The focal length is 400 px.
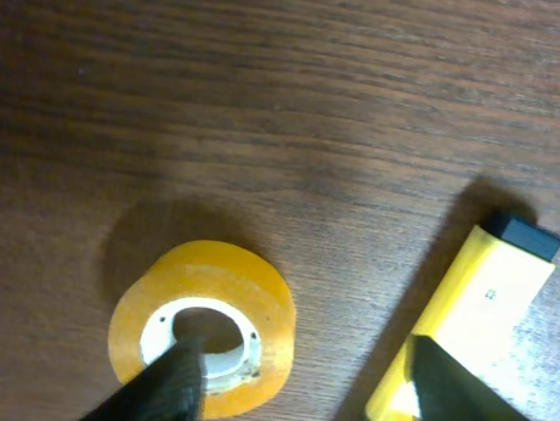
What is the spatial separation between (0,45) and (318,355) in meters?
0.14

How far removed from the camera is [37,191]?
5.13 inches

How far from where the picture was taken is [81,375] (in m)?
0.15

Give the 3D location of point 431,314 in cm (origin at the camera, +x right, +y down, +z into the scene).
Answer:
(5.0, 3.4, 12.6)

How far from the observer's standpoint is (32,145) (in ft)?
0.41

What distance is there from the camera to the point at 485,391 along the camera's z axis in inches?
2.51

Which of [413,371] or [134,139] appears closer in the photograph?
[413,371]

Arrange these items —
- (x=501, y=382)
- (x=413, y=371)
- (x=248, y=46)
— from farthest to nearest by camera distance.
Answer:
(x=501, y=382)
(x=248, y=46)
(x=413, y=371)

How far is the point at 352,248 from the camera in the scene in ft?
0.42

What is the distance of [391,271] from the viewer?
12.8cm

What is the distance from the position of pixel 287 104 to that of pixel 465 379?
0.08 meters

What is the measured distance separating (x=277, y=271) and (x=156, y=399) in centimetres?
6.7

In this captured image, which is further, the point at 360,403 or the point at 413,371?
the point at 360,403

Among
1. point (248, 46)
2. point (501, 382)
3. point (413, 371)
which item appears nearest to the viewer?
point (413, 371)

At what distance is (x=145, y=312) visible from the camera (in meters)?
0.11

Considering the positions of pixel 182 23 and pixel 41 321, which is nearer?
pixel 182 23

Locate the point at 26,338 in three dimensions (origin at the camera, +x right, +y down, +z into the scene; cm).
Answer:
(-9.0, 4.6, 14.7)

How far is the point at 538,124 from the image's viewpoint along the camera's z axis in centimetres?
11.2

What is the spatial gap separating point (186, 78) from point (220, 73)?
0.033 ft

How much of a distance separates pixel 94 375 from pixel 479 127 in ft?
0.52

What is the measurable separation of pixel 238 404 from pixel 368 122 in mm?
95

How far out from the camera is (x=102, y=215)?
131mm

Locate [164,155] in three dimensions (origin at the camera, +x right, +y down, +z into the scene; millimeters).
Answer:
(-35, -17, 123)
